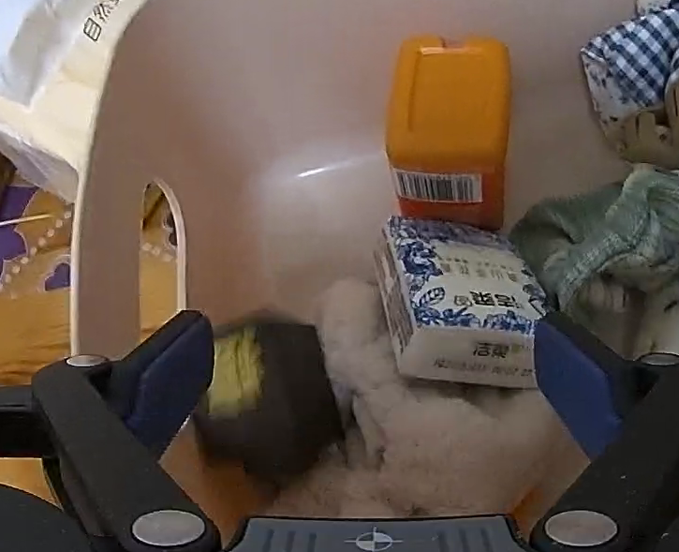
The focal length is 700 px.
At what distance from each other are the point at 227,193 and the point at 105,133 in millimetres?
81

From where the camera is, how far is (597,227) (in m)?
0.214

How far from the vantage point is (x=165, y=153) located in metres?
0.243

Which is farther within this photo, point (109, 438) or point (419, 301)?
point (419, 301)

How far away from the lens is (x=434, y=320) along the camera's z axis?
192 mm

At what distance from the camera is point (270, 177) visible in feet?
0.958

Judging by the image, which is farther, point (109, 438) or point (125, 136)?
point (125, 136)

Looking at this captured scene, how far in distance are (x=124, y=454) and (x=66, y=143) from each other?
0.225m

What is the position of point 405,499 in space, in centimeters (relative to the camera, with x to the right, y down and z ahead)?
(1.8, 6.4, 19.2)

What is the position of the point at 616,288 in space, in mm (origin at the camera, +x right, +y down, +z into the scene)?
(88, 6, 211)

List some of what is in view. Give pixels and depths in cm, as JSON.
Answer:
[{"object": "green cloth", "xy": [621, 231], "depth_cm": 20.6}, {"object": "blue-and-white tissue pack", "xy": [459, 299], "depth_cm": 20.0}, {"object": "orange box", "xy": [452, 129], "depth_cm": 21.3}, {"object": "blurred dark box", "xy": [267, 406], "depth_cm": 20.0}, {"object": "woolly cloth", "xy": [454, 442], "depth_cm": 19.3}]

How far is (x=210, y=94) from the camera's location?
0.256 meters

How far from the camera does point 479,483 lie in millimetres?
193

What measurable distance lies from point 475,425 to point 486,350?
22 millimetres

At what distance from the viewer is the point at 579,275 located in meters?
0.205

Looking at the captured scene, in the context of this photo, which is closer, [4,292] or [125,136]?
[125,136]

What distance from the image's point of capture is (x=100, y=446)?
0.081 m

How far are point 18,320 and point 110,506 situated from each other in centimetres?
26.9
